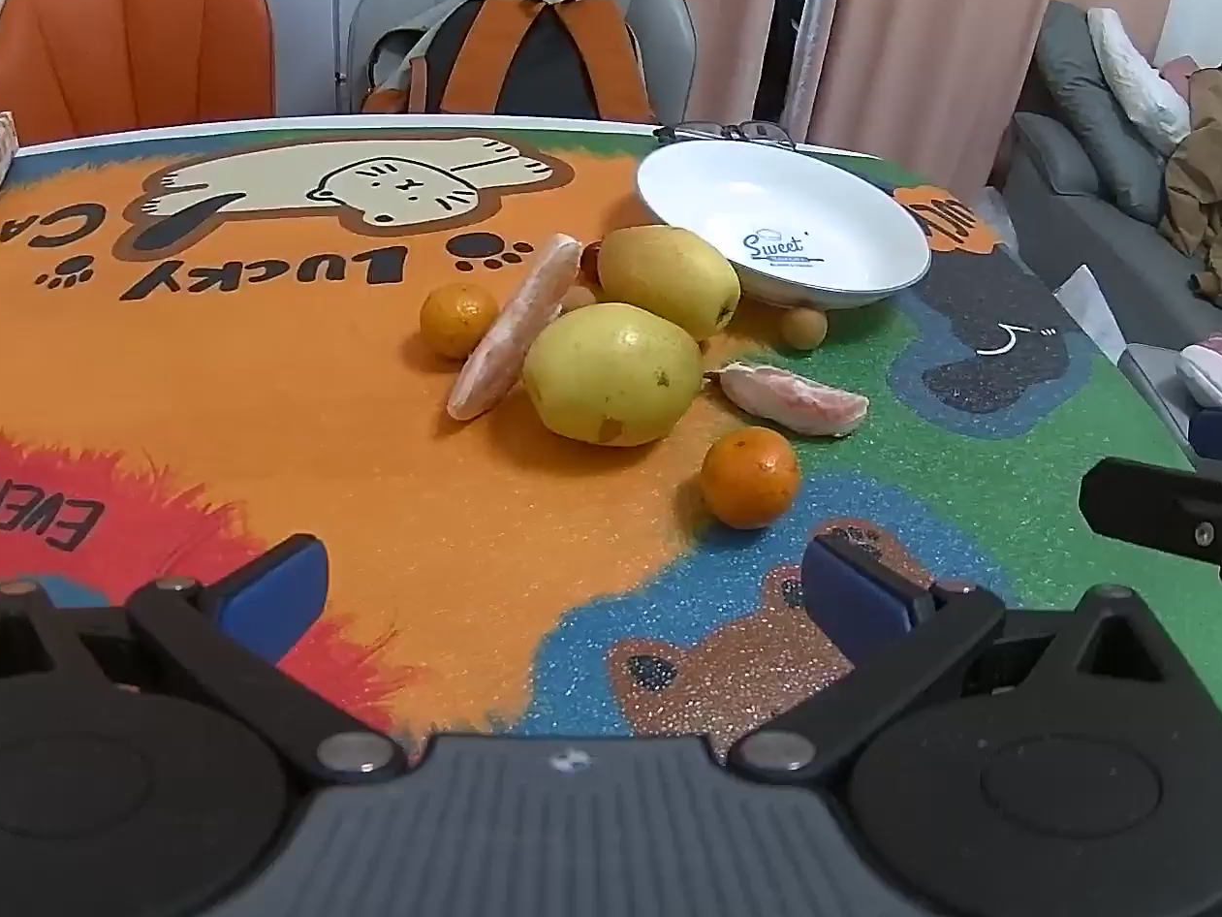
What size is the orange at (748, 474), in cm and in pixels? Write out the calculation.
Actual size ≈ 4.0 cm
Opposite edges: (727, 433), (771, 520)
Size in pixels = √((771 - 727)² + (520 - 433)²) = 97 px
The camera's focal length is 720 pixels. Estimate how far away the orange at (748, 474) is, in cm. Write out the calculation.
Depth = focal length · actual size / size in pixels = 720 · 4.0 / 97 = 29.7 cm
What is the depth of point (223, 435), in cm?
30.4
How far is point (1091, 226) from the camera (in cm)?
152.3
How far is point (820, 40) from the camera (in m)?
1.59
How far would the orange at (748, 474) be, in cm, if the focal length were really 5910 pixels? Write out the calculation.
Depth = focal length · actual size / size in pixels = 5910 · 4.0 / 97 = 243.7 cm
